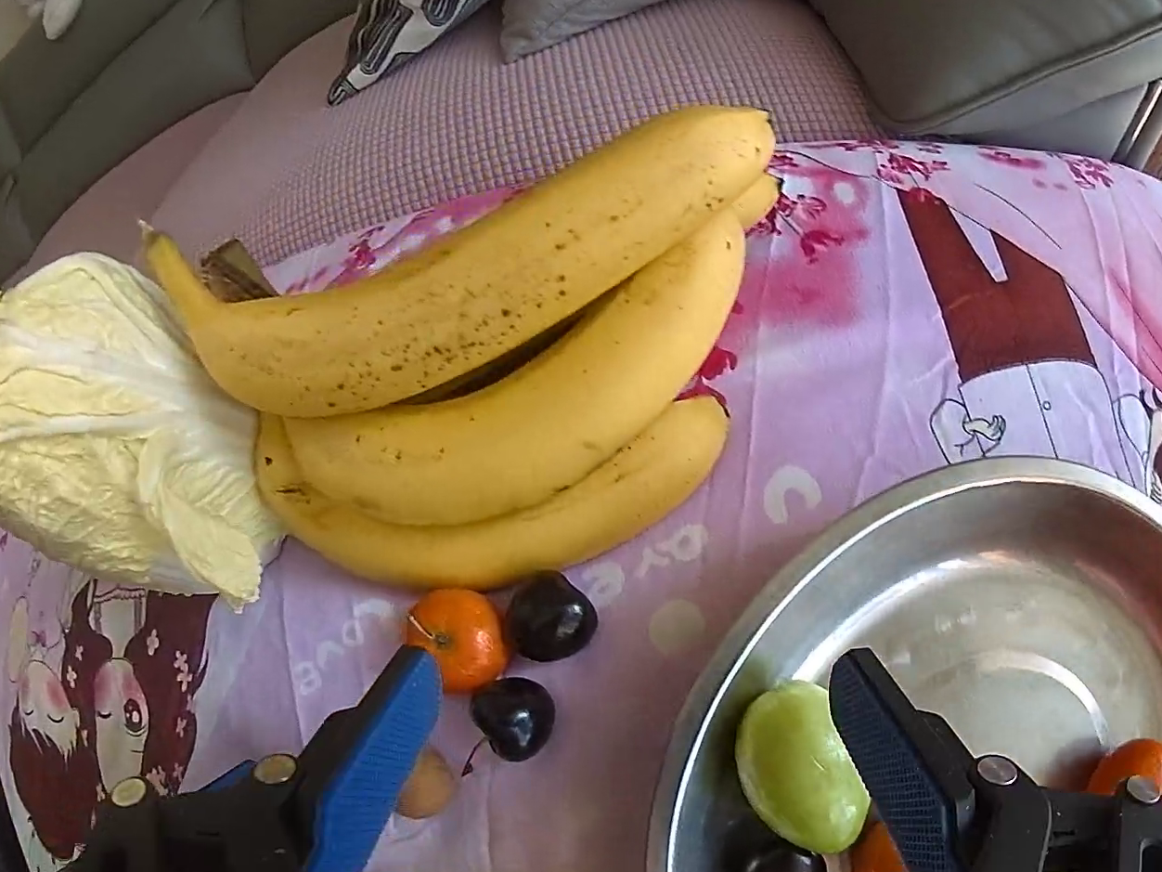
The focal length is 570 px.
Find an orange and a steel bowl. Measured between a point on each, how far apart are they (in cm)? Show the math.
Orange: pixel (458, 626), depth: about 17.5 cm
Steel bowl: pixel (1035, 601), depth: about 16.4 cm
Gap across the image: about 20.1 cm
Depth gap = 17.5 - 16.4 = 1.1 cm
Total distance = sqrt(gap across the image^2 + depth gap^2) = sqrt(20.1^2 + 1.1^2) = 20.1 cm
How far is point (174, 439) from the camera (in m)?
0.128
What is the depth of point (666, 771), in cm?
14.4
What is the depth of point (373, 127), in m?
0.321
